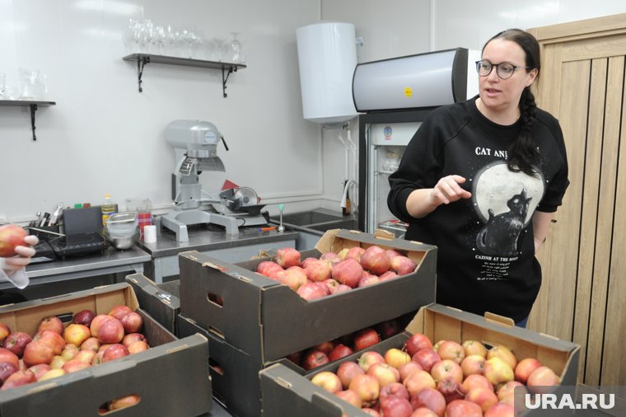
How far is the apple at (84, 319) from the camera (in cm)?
132.6
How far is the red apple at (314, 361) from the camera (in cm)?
109.1
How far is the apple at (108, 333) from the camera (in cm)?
122.9
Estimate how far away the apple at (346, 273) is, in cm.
123.5
